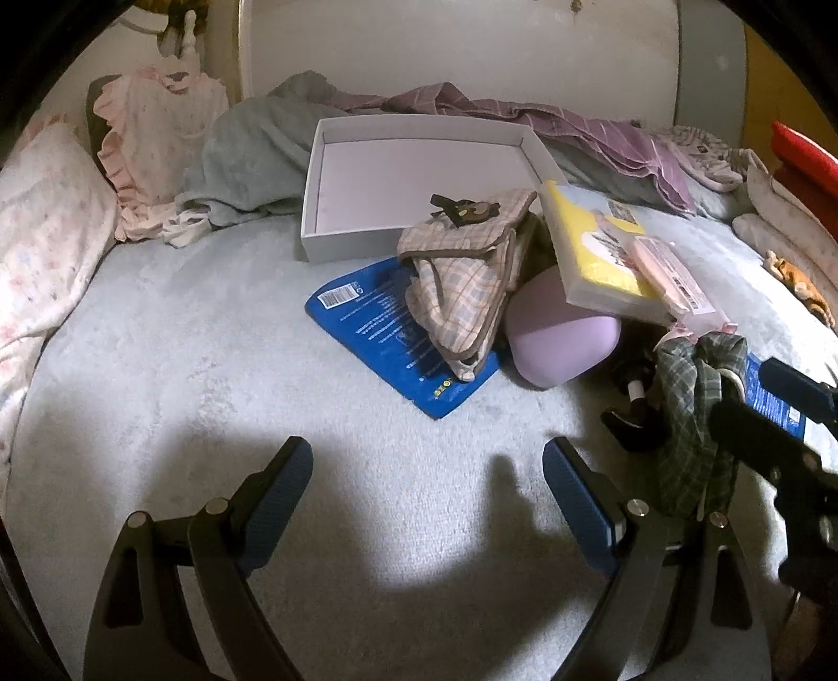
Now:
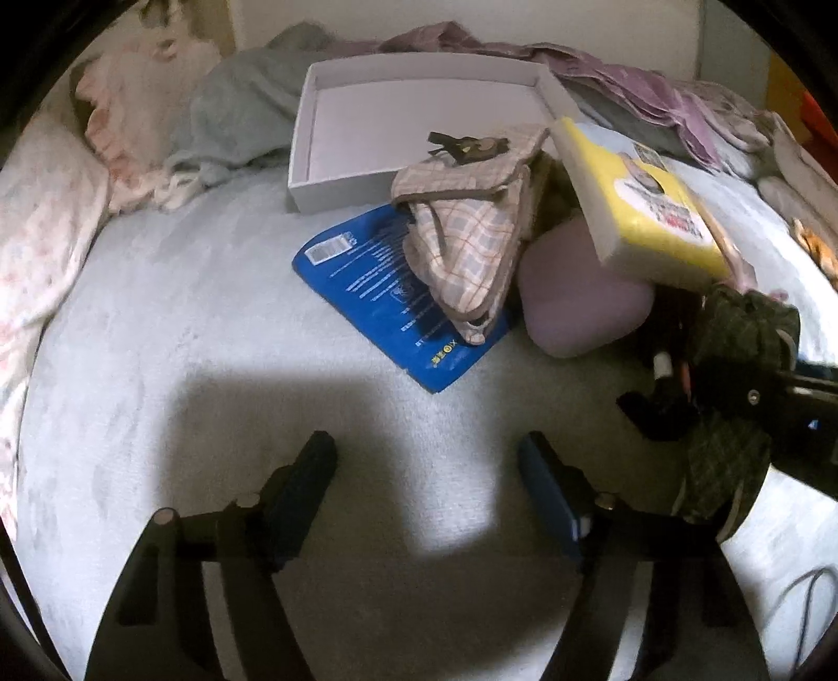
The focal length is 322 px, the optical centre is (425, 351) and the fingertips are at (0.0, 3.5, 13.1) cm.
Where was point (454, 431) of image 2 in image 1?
[454, 449]
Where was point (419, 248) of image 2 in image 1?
[420, 298]
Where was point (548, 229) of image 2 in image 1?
[530, 279]
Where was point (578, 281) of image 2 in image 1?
[557, 324]
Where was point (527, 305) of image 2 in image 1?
[514, 346]
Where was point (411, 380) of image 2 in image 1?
[417, 409]
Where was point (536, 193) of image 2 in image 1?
[521, 250]
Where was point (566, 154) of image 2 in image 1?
[549, 214]
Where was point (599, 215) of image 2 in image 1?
[572, 269]
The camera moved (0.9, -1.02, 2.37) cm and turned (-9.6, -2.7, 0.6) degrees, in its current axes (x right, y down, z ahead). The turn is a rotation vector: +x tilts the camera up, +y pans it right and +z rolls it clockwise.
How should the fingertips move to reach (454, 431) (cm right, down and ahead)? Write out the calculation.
Same point in image 1: (454, 449)
Lens distortion: too large to triangulate
Estimated depth ≈ 11.9 cm
Right of the camera = (x − centre x) × depth ÷ focal length = (454 − 425) × 11.9 ÷ 322 = 1.1 cm
Down from the camera = (y − centre y) × depth ÷ focal length = (431 − 351) × 11.9 ÷ 322 = 3.0 cm
From the fingertips = (right, down, depth) − fingertips = (1.1, 3.0, 11.9) − (0.0, 3.5, 13.1) = (1.1, -0.5, -1.2) cm
Would the fingertips close on that exact spot? yes
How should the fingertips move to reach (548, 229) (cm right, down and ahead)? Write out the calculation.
Same point in image 1: (530, 279)
Lens distortion: too large to triangulate
Estimated depth ≈ 14.7 cm
Right of the camera ≈ 6.3 cm
Down from the camera ≈ -6.2 cm
From the fingertips = (right, down, depth) − fingertips = (6.3, -6.2, 14.7) − (0.0, 3.5, 13.1) = (6.3, -9.7, 1.6) cm
Would the fingertips close on that exact spot? no
